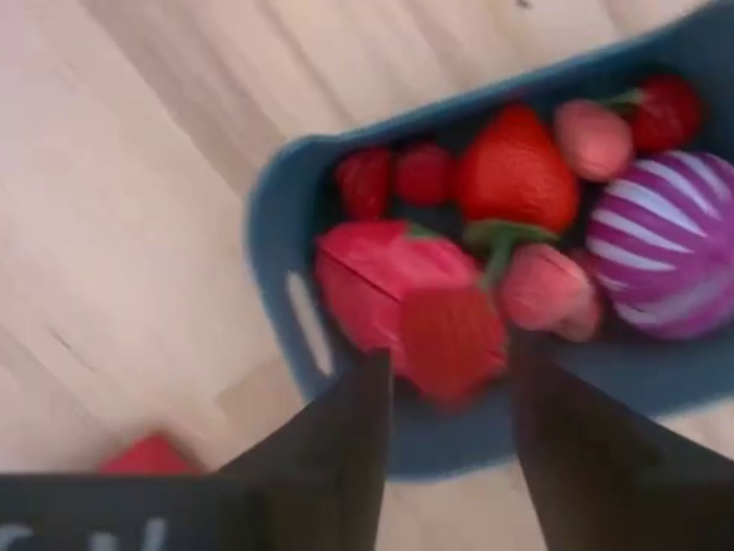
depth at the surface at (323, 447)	63 millimetres
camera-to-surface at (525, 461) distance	91 millimetres
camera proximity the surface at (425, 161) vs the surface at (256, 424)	the surface at (425, 161)
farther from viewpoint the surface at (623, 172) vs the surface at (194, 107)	the surface at (194, 107)
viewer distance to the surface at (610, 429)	66 millimetres
